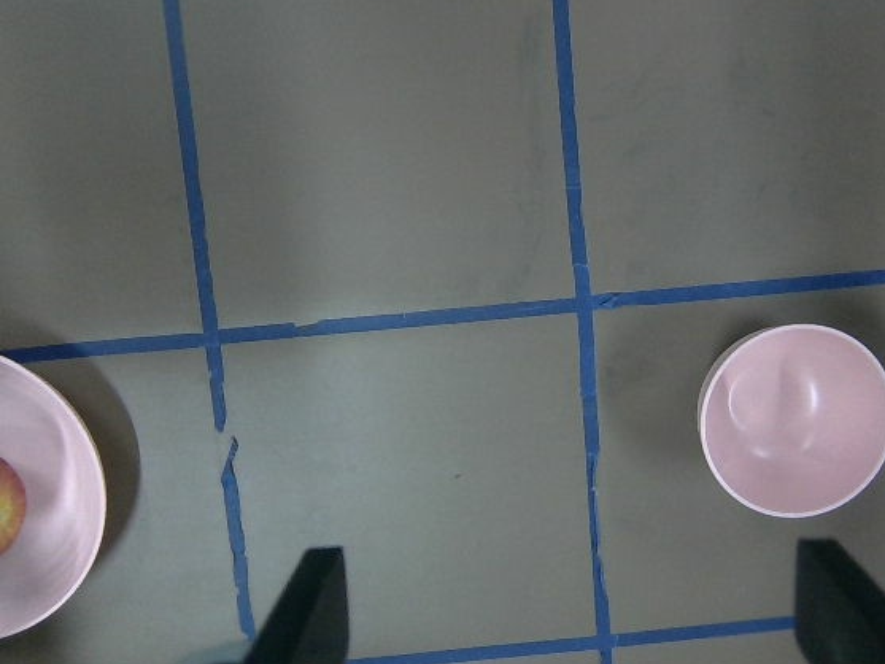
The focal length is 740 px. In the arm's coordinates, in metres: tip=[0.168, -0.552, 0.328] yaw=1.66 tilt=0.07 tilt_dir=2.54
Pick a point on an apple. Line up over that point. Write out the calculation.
Apple: at (11, 490)
Spot straight below the gripper: (511, 357)
Error right in the image ≈ -0.317 m
Error up in the image ≈ -0.073 m
Image right, in the arm's axes = (cos(yaw), sin(yaw)) = (cos(1.66), sin(1.66)) = (-0.089, 0.996)
Image up, in the arm's axes = (-sin(yaw), cos(yaw)) = (-0.996, -0.089)
Move = error right × image right + error up × image up = -0.317 × (-0.089, 0.996) + (-0.073) × (-0.996, -0.089) = (0.101, -0.309) m
New position = tip + move = (0.168, -0.552) + (0.101, -0.309) = (0.269, -0.861) m
Distance to move = √(0.101² + (-0.309)²) = 0.325 m
Lined up before the move (within 0.02 m)? 0.325 ≥ 0.02, so no
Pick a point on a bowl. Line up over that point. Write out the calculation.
Bowl: at (796, 399)
Spot straight below the gripper: (511, 357)
Error right in the image ≈ 0.193 m
Error up in the image ≈ -0.033 m
Image right, in the arm's axes = (cos(yaw), sin(yaw)) = (cos(1.66), sin(1.66)) = (-0.089, 0.996)
Image up, in the arm's axes = (-sin(yaw), cos(yaw)) = (-0.996, -0.089)
Move = error right × image right + error up × image up = 0.193 × (-0.089, 0.996) + (-0.033) × (-0.996, -0.089) = (0.016, 0.195) m
New position = tip + move = (0.168, -0.552) + (0.016, 0.195) = (0.184, -0.357) m
Distance to move = √(0.016² + 0.195²) = 0.196 m
Lined up before the move (within 0.02 m)? 0.196 ≥ 0.02, so no
